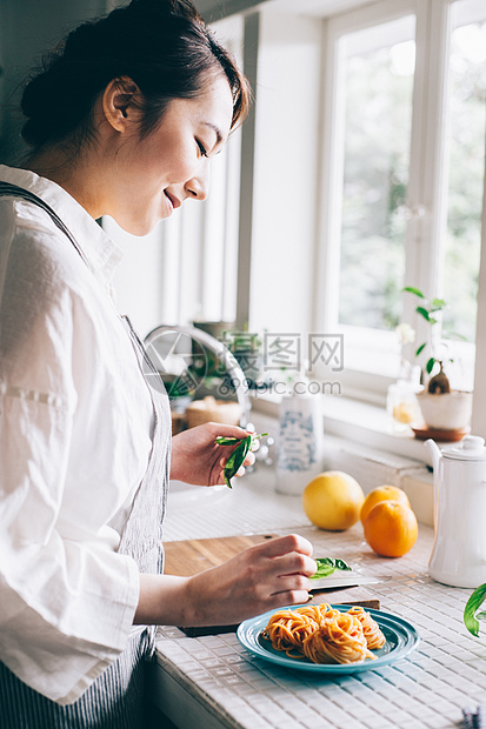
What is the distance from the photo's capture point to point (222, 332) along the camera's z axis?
216 centimetres

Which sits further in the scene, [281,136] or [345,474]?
[281,136]

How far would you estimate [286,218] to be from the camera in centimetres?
234

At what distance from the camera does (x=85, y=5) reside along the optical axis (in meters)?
2.15

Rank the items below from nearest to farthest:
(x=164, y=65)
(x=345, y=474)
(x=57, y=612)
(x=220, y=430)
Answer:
(x=57, y=612), (x=164, y=65), (x=220, y=430), (x=345, y=474)

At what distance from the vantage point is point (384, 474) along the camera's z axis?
1647mm

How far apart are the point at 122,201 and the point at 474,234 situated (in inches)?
46.6

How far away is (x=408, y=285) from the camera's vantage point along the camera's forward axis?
6.56 feet

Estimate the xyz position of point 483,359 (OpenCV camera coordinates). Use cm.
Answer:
(44, -1, 144)

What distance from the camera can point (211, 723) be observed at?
2.81 feet

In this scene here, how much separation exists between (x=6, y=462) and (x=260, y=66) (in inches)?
70.9

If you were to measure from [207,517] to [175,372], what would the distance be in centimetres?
107

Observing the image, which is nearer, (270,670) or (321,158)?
(270,670)

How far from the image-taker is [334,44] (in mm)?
2264

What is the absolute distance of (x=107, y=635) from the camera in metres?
0.75

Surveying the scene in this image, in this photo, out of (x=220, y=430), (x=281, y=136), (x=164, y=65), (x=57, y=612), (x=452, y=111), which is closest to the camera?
(x=57, y=612)

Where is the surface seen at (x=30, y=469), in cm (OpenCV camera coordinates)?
(-19, 9, 70)

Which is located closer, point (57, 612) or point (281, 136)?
point (57, 612)

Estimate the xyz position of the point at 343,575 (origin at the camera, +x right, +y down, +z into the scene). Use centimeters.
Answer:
(15, 32, 119)

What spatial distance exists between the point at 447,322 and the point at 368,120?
2.14 feet

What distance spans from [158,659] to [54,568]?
33cm

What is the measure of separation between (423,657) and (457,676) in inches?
2.3

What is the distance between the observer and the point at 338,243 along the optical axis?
7.84ft
